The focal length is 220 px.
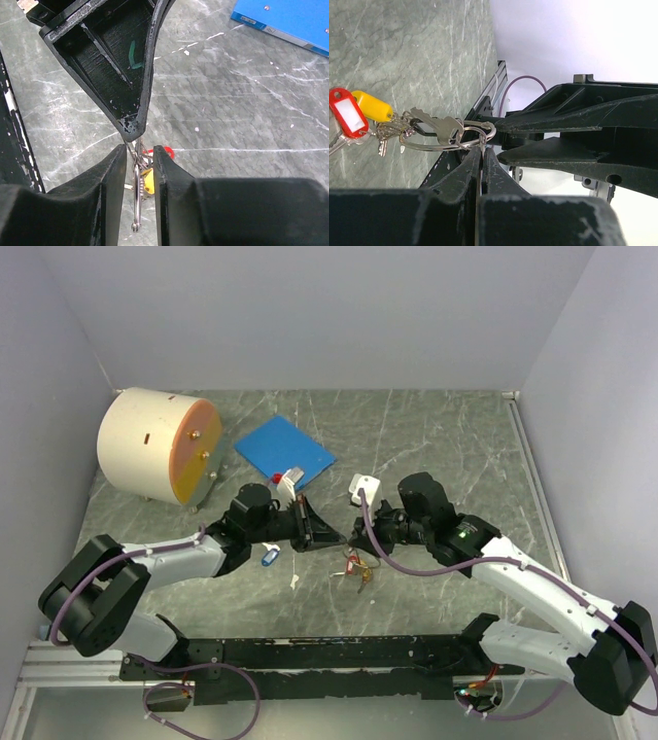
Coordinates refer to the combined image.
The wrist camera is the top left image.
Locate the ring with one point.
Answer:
(137, 179)

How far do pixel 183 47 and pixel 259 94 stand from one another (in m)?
0.126

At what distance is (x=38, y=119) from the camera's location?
301 mm

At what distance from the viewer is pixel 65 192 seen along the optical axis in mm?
70

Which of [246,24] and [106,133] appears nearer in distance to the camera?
[106,133]

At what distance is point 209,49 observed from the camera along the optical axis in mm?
327

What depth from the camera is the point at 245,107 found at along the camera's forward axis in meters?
0.318

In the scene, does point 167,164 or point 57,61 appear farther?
point 57,61

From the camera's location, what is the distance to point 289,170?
12.17 inches

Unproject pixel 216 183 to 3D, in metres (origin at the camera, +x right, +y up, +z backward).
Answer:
(0.008, -0.009, -0.035)

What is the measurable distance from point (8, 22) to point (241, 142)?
1.266 feet

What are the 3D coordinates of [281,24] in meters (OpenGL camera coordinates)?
(0.160, 0.135, -0.315)

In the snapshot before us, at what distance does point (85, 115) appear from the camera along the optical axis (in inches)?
12.02

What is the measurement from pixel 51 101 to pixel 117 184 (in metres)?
0.242

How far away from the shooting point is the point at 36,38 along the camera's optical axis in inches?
12.48

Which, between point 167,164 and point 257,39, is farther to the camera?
point 257,39

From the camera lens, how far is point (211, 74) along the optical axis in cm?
32.2

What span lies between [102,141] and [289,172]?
0.255m
